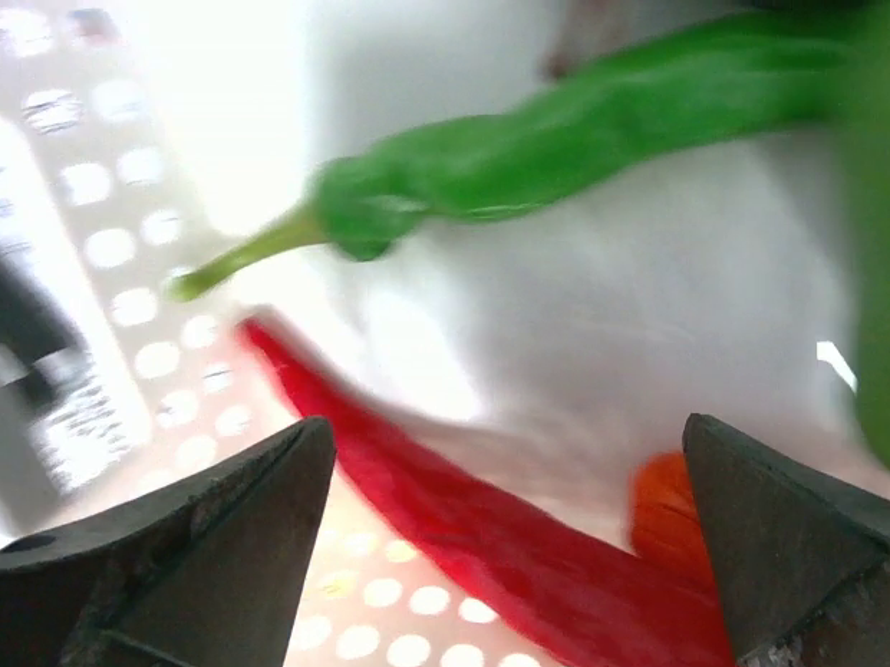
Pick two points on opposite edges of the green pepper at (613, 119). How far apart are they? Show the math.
Actual span ≈ 13.8 cm
Opposite edges: (259, 234), (848, 43)
Apparent span = √((848 - 259)² + (234 - 43)²) = 619 px
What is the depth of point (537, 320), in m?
0.163
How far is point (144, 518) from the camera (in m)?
0.083
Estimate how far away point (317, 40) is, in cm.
14.1
